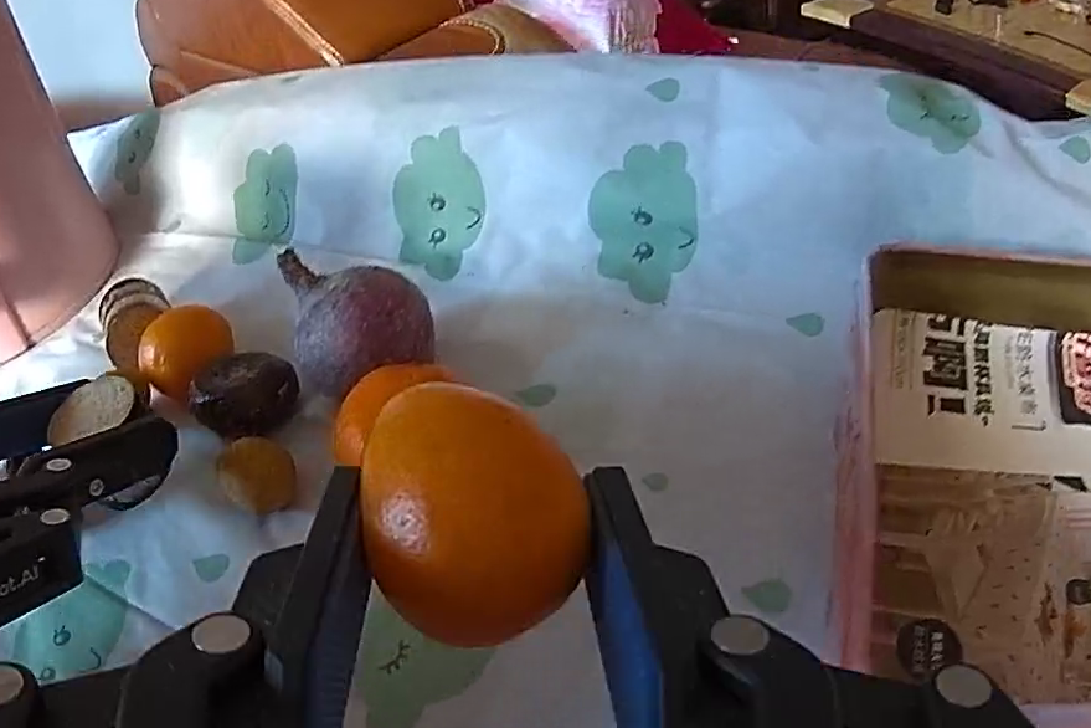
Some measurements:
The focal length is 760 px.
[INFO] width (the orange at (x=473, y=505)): 1.2 in
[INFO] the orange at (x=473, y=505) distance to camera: 3.8 in
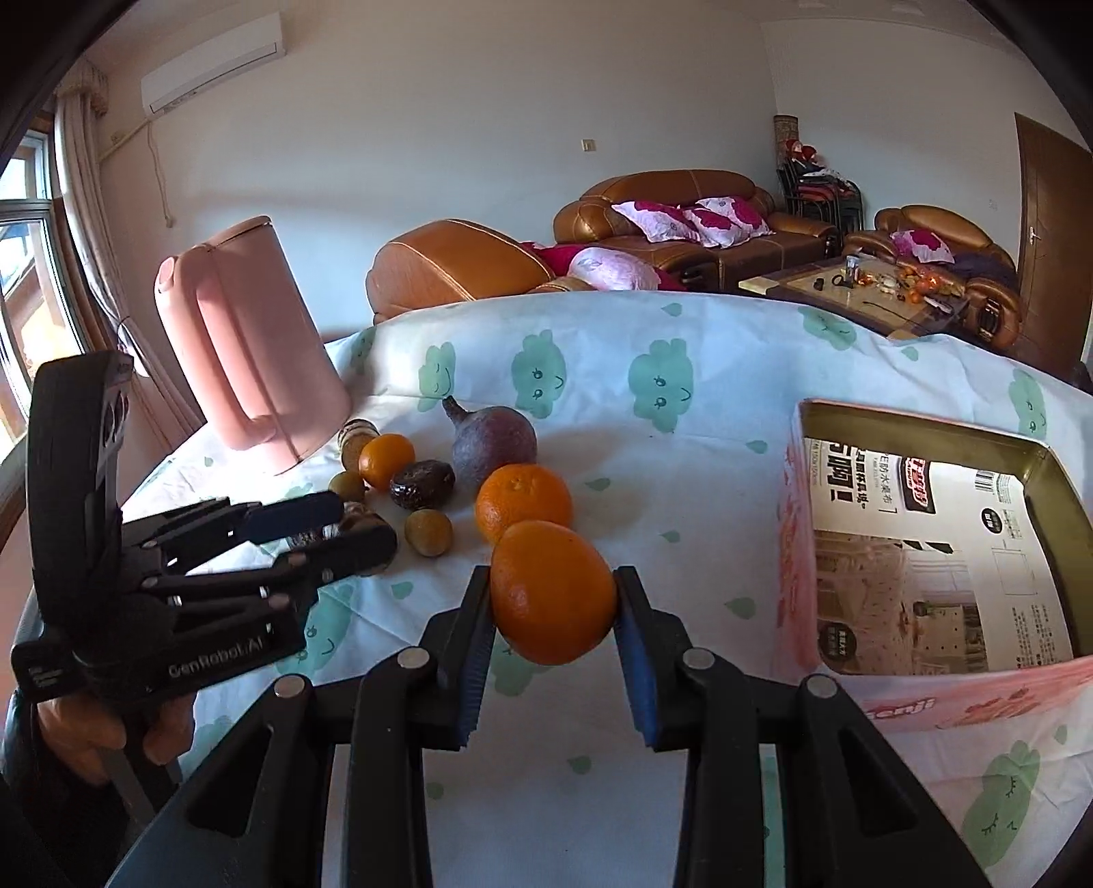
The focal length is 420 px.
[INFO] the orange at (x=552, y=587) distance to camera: 3.8 in
